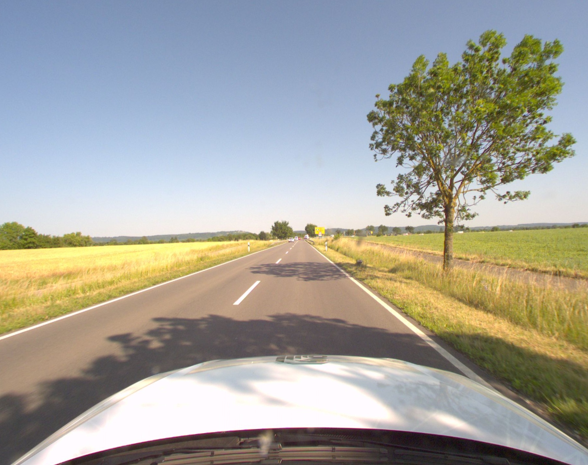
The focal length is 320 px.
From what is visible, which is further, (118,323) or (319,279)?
(319,279)

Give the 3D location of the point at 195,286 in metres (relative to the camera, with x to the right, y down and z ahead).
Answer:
(-3.24, 1.74, 10.35)

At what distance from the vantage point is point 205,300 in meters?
7.92

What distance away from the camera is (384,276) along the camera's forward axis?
11959 millimetres

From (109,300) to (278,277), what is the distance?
5870mm

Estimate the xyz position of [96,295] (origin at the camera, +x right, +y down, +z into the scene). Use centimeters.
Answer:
(-535, 170, 860)

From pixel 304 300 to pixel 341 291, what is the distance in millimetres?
1594

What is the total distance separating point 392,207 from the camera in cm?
1239

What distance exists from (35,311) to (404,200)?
11603mm

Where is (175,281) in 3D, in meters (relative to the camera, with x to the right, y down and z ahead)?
(-4.41, 1.80, 11.78)

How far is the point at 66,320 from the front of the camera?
6.12 m

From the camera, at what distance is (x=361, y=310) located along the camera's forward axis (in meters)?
6.44

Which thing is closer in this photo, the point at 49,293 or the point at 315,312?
the point at 315,312

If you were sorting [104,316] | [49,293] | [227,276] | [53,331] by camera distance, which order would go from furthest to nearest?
[227,276]
[49,293]
[104,316]
[53,331]

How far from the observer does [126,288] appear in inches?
392

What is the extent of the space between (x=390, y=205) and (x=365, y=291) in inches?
186

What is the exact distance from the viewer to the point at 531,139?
27.0 ft

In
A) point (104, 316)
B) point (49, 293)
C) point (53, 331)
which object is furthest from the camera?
point (49, 293)

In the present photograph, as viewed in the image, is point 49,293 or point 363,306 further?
point 49,293

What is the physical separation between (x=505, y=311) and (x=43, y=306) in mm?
10334

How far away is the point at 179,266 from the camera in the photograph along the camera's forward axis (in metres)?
18.4

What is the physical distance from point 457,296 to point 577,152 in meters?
6.29

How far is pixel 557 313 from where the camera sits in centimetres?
561
